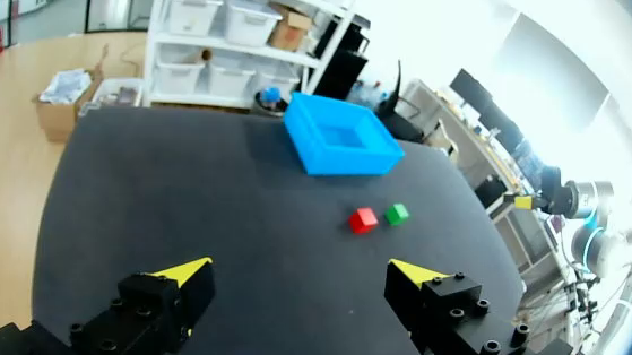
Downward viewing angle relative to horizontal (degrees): 39°
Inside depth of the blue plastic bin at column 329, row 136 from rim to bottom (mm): 68 mm
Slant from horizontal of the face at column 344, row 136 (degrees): 2°
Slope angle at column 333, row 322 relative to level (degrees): 0°
